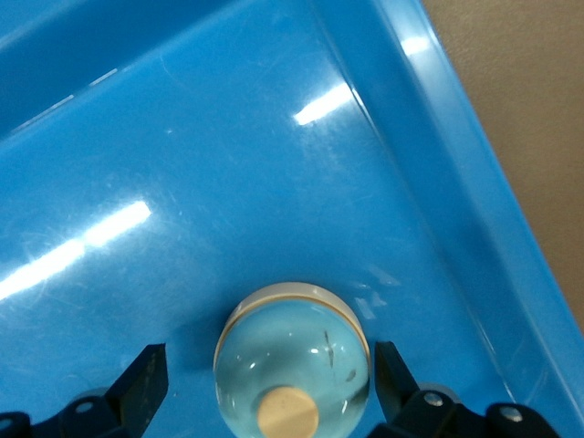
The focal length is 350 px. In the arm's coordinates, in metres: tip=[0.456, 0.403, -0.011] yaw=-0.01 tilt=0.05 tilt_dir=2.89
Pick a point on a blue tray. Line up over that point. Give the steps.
Blue tray: pixel (203, 152)
Spot straight below the gripper: (270, 349)
Error right in the image ≈ -0.025 m
Error up in the image ≈ 0.090 m
Image right, in the arm's axes = (cos(yaw), sin(yaw)) = (cos(-0.01), sin(-0.01)) = (1.000, -0.010)
Image up, in the arm's axes = (-sin(yaw), cos(yaw)) = (0.010, 1.000)
Move = error right · image right + error up · image up = -0.025 · (1.000, -0.010) + 0.090 · (0.010, 1.000) = (-0.024, 0.090) m
Target = tip + move = (0.456, 0.403) + (-0.024, 0.090) = (0.432, 0.493) m
Distance to move = √((-0.024)² + 0.090²) = 0.093 m
Lined up before the move (within 0.02 m)? 0.093 ≥ 0.02, so no
